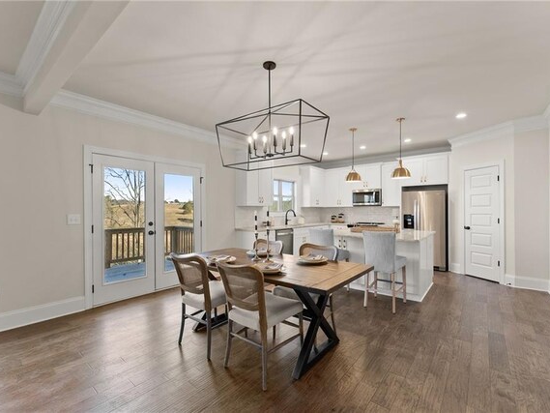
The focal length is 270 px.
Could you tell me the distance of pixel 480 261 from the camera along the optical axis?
15.5 feet

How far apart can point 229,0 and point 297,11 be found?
0.46 metres

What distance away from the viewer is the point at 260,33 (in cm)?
211

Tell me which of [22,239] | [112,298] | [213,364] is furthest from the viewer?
[112,298]

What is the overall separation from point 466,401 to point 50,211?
14.4 ft

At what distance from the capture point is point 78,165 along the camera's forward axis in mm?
3462

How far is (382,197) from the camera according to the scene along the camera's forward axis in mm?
6425

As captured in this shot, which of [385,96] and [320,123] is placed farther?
[320,123]

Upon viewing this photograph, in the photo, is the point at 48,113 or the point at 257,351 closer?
the point at 257,351

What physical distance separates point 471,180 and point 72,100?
6372 millimetres

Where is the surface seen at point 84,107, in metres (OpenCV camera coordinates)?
(-2.41, -1.25, 3.47)

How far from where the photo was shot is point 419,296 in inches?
145

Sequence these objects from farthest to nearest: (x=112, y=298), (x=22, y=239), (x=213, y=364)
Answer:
(x=112, y=298) → (x=22, y=239) → (x=213, y=364)

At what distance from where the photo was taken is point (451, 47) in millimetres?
2280

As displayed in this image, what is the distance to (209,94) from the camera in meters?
3.27

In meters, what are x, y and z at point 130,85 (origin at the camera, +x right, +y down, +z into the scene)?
(-1.62, -1.37, 3.09)

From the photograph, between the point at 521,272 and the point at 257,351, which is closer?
the point at 257,351

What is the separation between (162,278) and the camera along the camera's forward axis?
4282 millimetres

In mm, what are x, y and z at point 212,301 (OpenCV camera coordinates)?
(-570, 865, 2472)

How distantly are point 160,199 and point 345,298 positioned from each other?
3.16 m

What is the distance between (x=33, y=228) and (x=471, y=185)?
6.67m

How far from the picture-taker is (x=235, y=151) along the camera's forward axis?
543 centimetres

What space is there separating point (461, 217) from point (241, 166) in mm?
4353
